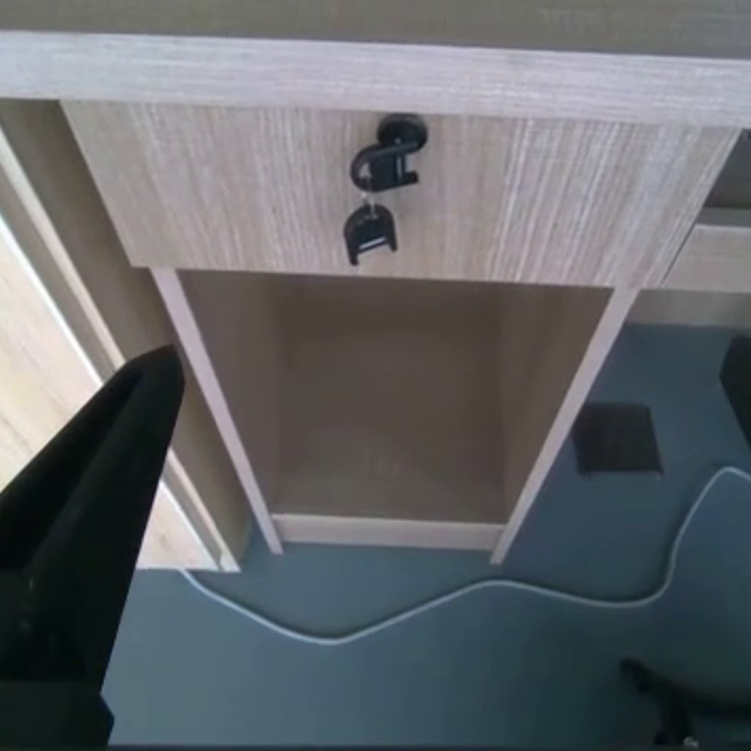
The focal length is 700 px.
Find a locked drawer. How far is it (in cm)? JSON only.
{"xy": [546, 202], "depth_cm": 31.7}
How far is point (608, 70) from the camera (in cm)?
24.5
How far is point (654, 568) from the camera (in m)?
0.862
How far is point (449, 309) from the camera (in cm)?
89.2
